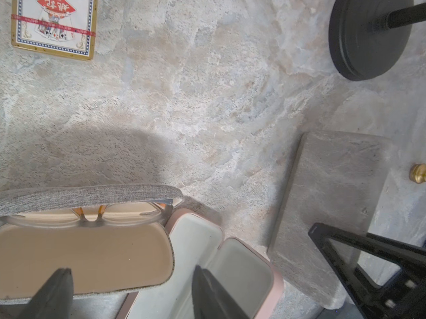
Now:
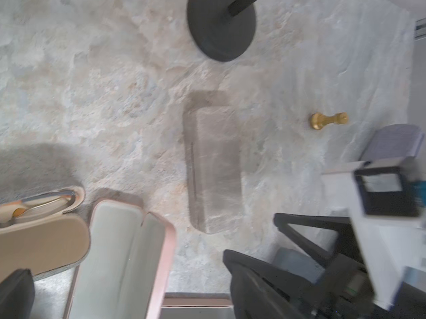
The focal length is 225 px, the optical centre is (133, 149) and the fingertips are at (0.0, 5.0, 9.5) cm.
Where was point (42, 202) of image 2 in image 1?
[132, 203]
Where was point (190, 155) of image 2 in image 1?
[286, 181]
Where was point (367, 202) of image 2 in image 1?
out of view
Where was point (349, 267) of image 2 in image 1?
out of view
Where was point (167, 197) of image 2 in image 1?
[246, 220]
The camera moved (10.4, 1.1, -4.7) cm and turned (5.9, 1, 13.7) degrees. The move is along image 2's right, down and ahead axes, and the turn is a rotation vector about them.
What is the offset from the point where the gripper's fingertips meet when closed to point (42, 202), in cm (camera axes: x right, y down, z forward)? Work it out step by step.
In image 1: (132, 203)
Lens distortion: small
Without the rotation = (132, 203) rotated by (-5.9, -1, -13.7) degrees = (144, 227)
Parallax in x = 144 - 42 = 102 px
Pixels from centre = 144 - 133 = 11 px
Depth = (focal length * move right - pixels from centre * move ahead) / parallax = (225 * 10.4 - 11 * (-4.7)) / 102 = (2340 - (-51.7)) / 102 = 2391.7 / 102 = 23.4 cm
Right of the camera ~ -9.4 cm
Down from the camera ~ 5.1 cm
From the fingertips = (right, down, depth) - fingertips = (-9.4, 5.1, 23.4) - (0.0, 5.0, 9.5) = (-9.4, 0.1, 13.9) cm
Is that point where the fingertips would close? no
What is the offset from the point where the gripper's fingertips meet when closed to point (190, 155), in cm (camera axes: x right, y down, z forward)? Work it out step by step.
In image 1: (286, 181)
Lens distortion: small
Without the rotation = (286, 181) rotated by (-5.9, -1, -13.7) degrees = (288, 167)
Parallax in x = 288 - 190 = 98 px
Pixels from centre = 288 - 133 = 155 px
Depth = (focal length * move right - pixels from centre * move ahead) / parallax = (225 * 10.4 - 155 * (-4.7)) / 98 = (2340 - (-728.5)) / 98 = 3068.5 / 98 = 31.3 cm
Right of the camera = (x - centre x) * depth / focal length = (190 - 133) * 31.3 / 225 = 7.9 cm
Down from the camera = (y - centre y) * depth / focal length = (155 - 149) * 31.3 / 225 = 0.8 cm
From the fingertips = (right, down, depth) - fingertips = (7.9, 0.8, 31.3) - (0.0, 5.0, 9.5) = (7.9, -4.2, 21.8) cm
Is that point where the fingertips would close? no
